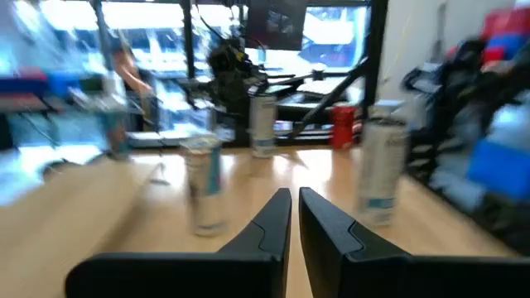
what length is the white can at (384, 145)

16 cm

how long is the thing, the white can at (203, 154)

14 cm

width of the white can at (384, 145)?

5 cm

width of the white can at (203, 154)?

4 cm

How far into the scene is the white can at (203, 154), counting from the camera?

34 cm

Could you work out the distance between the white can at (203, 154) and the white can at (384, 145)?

24 cm

